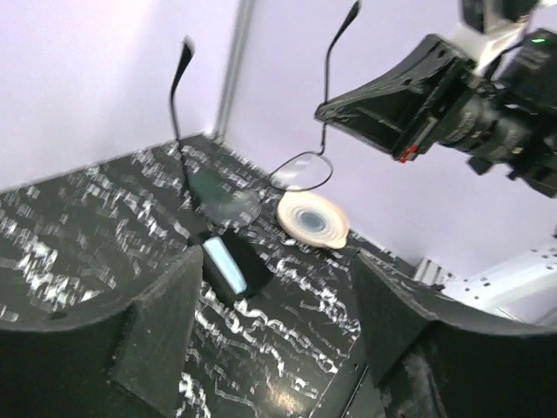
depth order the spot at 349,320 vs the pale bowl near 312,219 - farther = pale bowl near 312,219
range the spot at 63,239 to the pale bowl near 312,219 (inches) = 21.4
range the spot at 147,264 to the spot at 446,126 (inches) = 21.6
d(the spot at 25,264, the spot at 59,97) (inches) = 12.7
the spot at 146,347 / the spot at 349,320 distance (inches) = 25.2
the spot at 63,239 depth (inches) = 24.4
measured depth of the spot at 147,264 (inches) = 25.0
